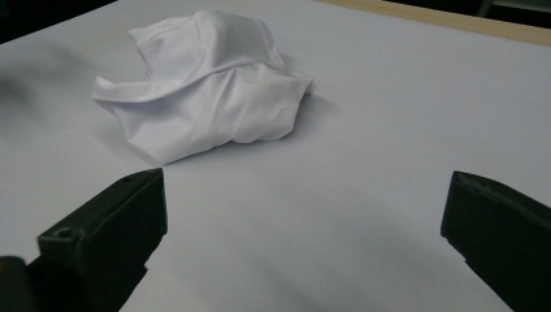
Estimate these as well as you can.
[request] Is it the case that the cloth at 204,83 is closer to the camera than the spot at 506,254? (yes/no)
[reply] No
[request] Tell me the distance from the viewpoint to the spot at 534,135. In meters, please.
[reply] About 0.220 meters
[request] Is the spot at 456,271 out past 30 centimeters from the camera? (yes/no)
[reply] No
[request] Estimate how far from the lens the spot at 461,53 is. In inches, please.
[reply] About 11.9 inches
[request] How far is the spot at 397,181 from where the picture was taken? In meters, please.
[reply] About 0.205 meters
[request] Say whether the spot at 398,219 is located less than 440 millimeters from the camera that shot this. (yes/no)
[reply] Yes
